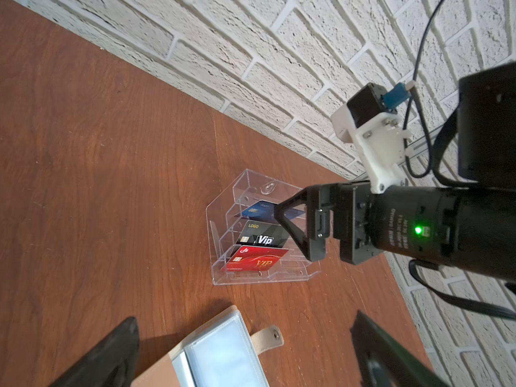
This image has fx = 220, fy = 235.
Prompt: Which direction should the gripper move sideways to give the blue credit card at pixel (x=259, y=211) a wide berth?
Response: left

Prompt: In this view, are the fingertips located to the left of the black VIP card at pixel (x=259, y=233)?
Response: Yes

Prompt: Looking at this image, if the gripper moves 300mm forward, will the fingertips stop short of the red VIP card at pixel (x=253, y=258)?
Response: No

